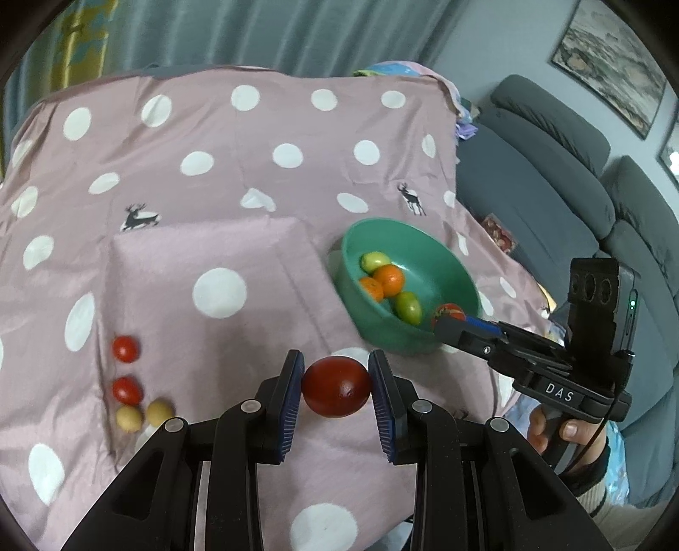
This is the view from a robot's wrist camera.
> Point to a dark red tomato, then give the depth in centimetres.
column 336, row 388, 10.5 centimeters
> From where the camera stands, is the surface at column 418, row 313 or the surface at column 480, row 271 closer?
The surface at column 418, row 313
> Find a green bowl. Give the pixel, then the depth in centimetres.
column 450, row 259, 38.2 centimeters
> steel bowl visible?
No
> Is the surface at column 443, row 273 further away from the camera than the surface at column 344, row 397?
Yes
